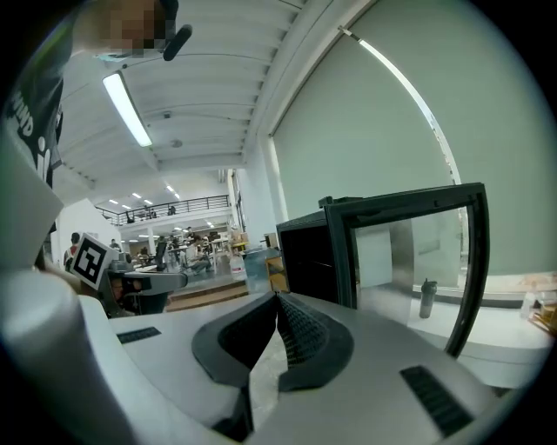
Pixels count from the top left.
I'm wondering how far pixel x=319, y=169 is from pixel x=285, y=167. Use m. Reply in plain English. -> Approximately 0.73 m.
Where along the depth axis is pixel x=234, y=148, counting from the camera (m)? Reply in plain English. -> I'd estimate 2.56 m.
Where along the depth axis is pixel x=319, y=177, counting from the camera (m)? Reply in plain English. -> It's roughly 1.24 m from the lens.
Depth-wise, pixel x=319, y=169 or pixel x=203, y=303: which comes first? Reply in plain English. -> Pixel x=319, y=169 sits closer.
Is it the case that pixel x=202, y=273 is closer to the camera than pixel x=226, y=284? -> no
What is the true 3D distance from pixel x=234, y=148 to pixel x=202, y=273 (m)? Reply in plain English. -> Approximately 3.06 m.
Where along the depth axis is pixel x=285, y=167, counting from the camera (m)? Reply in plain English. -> Looks like 1.81 m.
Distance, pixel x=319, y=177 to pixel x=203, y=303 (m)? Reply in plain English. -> ~2.48 m
